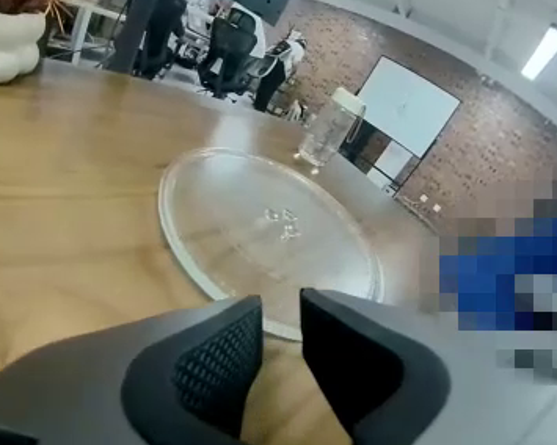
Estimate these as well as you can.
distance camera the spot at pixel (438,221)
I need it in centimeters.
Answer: Around 330.3 centimeters.
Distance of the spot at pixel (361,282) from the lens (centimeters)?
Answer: 23.5 centimeters, roughly.
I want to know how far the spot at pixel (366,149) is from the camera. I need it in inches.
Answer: Estimated at 131.0 inches.
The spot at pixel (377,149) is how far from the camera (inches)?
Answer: About 128.2 inches.
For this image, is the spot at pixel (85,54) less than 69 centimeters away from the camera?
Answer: no
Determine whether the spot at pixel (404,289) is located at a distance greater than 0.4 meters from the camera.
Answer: no
